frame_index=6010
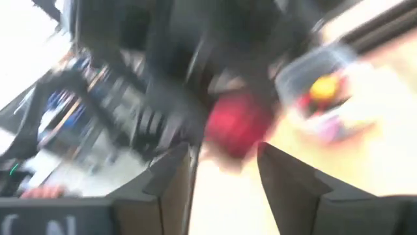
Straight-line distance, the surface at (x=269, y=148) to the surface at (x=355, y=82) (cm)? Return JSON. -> {"value_cm": 42.3}
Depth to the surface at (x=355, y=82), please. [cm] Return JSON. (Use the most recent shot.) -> {"value_cm": 41.5}
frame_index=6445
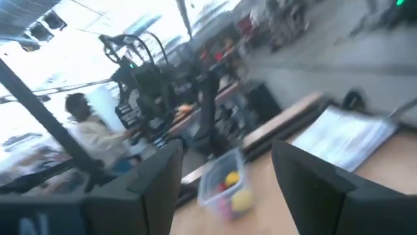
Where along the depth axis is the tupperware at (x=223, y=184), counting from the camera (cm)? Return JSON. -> {"value_cm": 60.7}
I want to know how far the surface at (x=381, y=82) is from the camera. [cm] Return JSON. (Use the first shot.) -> {"value_cm": 37.7}
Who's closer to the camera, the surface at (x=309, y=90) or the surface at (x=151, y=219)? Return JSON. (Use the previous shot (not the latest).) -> {"value": "surface at (x=151, y=219)"}
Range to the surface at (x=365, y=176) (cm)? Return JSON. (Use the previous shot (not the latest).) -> {"value_cm": 30.6}
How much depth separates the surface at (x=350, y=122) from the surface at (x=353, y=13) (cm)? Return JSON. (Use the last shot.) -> {"value_cm": 342.3}
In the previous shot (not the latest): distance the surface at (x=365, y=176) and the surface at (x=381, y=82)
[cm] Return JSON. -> {"value_cm": 18.5}
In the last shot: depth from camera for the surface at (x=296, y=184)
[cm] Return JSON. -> {"value_cm": 8.1}
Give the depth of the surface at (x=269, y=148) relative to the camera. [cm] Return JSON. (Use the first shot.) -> {"value_cm": 9.3}
